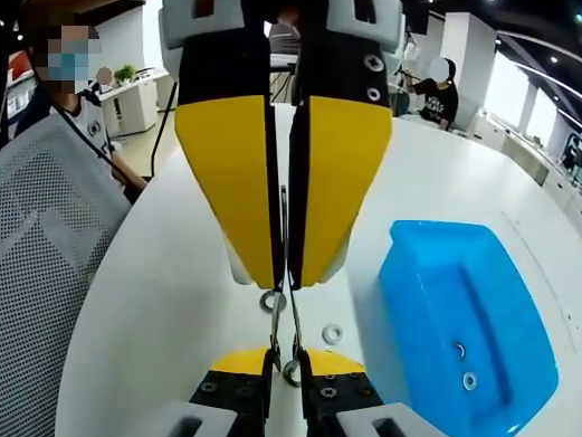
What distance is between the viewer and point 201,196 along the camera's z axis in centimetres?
25.5

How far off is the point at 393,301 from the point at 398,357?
1.64 inches

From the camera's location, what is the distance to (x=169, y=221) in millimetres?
220

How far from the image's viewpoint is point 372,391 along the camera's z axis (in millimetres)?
61

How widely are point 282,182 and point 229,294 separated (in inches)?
6.27

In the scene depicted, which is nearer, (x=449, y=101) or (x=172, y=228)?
(x=172, y=228)

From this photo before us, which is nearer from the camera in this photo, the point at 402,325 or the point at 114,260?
the point at 402,325

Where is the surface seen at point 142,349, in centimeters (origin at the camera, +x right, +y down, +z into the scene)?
(-10.3, 8.7, 12.0)

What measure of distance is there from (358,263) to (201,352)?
0.143m

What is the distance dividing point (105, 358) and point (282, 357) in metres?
0.131

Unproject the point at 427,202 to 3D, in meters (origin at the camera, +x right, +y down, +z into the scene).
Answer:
(0.183, -0.025, 0.281)

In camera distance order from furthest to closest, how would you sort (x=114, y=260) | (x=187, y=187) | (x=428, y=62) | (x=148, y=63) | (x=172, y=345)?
(x=148, y=63), (x=428, y=62), (x=187, y=187), (x=114, y=260), (x=172, y=345)

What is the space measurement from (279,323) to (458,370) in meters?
0.143

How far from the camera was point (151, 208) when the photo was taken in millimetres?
236

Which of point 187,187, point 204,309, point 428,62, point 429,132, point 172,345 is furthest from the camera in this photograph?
point 428,62

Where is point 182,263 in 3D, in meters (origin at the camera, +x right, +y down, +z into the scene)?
(-0.091, 0.036, 0.182)

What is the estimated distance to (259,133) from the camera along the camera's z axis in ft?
0.158

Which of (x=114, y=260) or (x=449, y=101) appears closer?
(x=114, y=260)

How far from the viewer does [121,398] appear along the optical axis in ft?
0.290

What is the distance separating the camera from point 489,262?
159 millimetres

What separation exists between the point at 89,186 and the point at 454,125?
2.384 m

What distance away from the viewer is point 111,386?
93mm

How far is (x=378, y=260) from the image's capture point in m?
0.198
